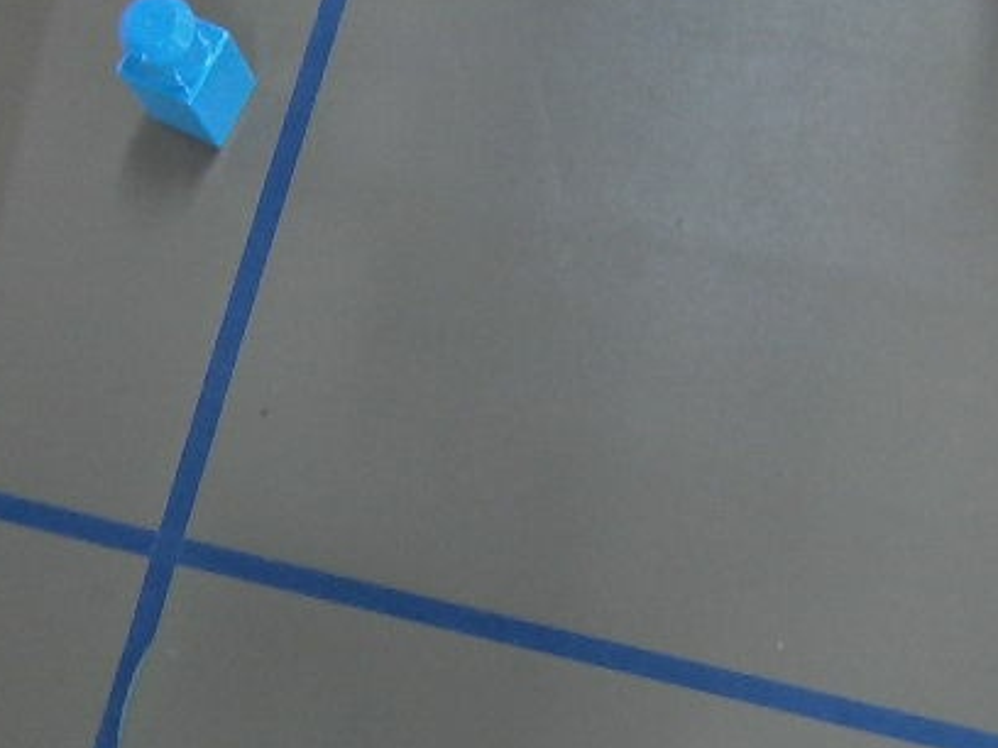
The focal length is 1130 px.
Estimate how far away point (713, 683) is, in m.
0.408
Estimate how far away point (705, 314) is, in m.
0.430
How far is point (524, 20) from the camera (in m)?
0.450
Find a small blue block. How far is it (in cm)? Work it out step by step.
Location: (187, 67)
Opposite edges: (121, 24), (240, 110)
Size in pixels = sqrt((240 - 121)**2 + (110 - 24)**2) = 147 px
Actual size ~ 5.4 cm
Distance = focal length * actual size / size in pixels = 1130 * 5.4 / 147 = 41.5 cm
